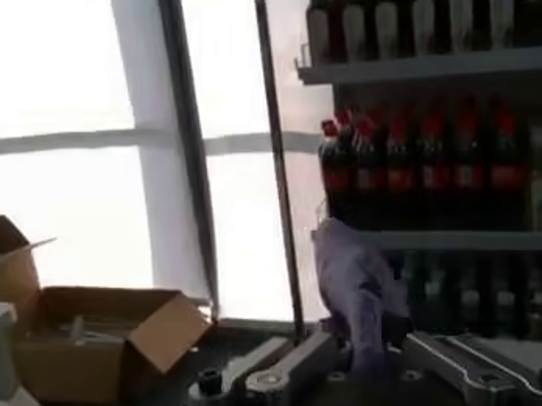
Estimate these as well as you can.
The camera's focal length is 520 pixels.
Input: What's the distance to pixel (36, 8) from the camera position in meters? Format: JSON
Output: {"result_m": 2.06}
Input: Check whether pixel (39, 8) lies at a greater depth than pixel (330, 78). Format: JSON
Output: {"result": true}
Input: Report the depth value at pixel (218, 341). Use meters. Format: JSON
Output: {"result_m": 2.12}
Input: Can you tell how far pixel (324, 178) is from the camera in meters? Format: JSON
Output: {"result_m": 1.13}
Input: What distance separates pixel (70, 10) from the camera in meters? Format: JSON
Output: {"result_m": 2.00}
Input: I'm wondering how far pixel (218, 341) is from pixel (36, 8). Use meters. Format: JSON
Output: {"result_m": 1.47}
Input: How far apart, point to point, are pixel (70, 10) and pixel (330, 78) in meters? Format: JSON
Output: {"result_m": 1.34}
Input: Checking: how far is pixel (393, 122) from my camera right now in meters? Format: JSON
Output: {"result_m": 1.12}
